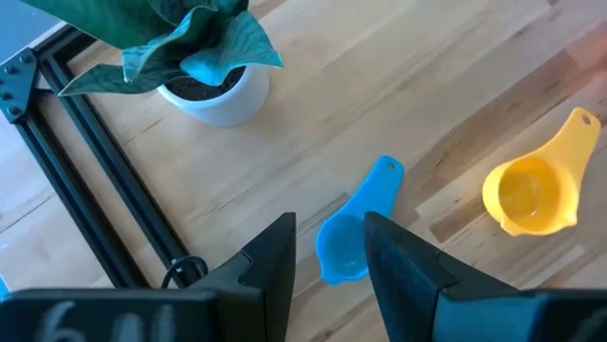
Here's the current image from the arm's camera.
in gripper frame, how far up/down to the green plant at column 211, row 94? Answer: up: 2.9 cm
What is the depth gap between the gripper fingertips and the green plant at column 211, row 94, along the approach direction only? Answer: roughly 17.9 cm
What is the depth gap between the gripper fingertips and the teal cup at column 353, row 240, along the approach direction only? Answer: roughly 16.2 cm
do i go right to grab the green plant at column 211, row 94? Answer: no
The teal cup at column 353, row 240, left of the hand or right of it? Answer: right
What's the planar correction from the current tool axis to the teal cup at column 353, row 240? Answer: right: 3.6 cm; down: 10.7 cm
